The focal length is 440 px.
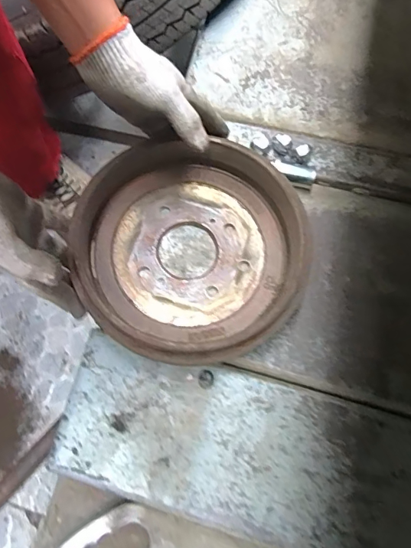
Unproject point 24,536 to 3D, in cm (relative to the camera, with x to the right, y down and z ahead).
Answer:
(-24.5, 34.6, 61.9)

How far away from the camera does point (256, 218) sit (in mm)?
534

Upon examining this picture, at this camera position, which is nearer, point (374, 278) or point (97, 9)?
point (97, 9)

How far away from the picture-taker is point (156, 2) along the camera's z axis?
0.534 metres

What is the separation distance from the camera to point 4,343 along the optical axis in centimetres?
68.3

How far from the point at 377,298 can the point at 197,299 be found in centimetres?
20.2

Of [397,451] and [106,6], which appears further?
[397,451]

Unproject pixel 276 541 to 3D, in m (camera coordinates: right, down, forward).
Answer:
(0.061, 0.237, 0.445)

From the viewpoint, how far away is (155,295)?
50.2cm

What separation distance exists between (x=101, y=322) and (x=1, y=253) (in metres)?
0.124

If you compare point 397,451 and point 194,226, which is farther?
point 194,226

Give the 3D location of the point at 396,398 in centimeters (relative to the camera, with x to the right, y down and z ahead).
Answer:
(18.8, 12.0, 48.4)

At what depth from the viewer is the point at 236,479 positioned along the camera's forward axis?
458 millimetres

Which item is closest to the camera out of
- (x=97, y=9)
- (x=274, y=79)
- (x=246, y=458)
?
(x=97, y=9)

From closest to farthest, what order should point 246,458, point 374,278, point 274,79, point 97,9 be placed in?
point 97,9
point 246,458
point 374,278
point 274,79

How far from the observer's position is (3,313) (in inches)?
27.40

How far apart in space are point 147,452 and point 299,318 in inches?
8.36

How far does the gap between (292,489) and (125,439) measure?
0.166 metres

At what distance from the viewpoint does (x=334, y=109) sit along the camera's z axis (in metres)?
0.592

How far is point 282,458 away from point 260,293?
162 mm

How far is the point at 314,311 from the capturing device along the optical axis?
1.675 ft

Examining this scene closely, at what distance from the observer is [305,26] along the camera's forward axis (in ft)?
2.061

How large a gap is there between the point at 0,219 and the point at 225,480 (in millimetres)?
325
